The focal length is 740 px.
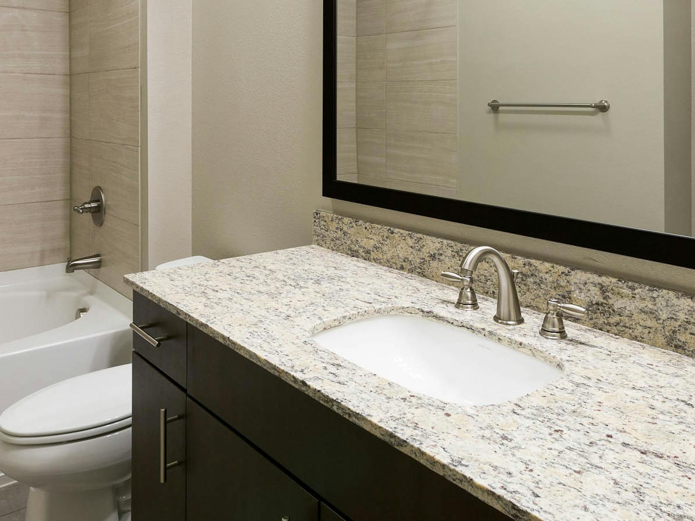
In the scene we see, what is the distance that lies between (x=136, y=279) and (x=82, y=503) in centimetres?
75

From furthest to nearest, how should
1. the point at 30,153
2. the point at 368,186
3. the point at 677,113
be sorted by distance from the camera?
the point at 30,153 → the point at 368,186 → the point at 677,113

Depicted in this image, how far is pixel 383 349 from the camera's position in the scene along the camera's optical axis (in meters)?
1.33

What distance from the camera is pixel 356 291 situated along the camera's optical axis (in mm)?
1473

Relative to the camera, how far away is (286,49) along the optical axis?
203 cm

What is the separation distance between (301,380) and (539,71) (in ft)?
2.37

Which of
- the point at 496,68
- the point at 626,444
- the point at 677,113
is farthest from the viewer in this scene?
the point at 496,68

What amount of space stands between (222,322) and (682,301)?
0.74 metres

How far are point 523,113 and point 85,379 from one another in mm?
1391

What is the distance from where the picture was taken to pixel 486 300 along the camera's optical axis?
4.65 feet

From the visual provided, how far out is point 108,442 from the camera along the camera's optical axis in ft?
6.01

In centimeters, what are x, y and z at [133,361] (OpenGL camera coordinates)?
(-46, -22, -161)

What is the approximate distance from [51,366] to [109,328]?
0.73 ft

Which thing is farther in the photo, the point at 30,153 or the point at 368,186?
the point at 30,153

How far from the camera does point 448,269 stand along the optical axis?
1532 millimetres

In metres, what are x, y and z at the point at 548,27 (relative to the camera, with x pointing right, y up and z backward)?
(0.36, 0.41, -1.31)

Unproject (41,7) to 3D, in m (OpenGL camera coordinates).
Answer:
(-1.20, 1.00, -2.97)

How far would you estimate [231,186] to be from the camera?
7.67ft

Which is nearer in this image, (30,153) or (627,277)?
(627,277)

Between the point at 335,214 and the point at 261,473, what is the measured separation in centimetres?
88

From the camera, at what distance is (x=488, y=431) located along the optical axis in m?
0.87

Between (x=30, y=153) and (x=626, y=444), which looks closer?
(x=626, y=444)

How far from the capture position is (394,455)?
882mm
